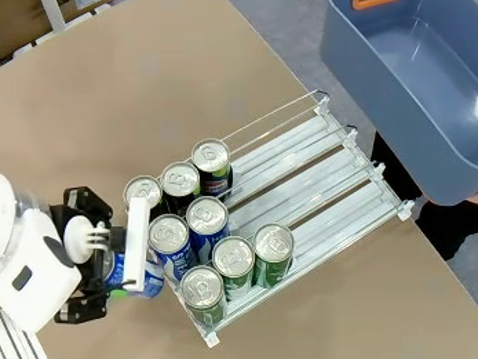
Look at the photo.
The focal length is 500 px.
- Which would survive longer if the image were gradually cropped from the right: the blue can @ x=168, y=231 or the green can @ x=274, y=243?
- the blue can
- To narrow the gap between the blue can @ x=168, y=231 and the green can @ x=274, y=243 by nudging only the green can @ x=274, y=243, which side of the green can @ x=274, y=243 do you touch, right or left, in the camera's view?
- right
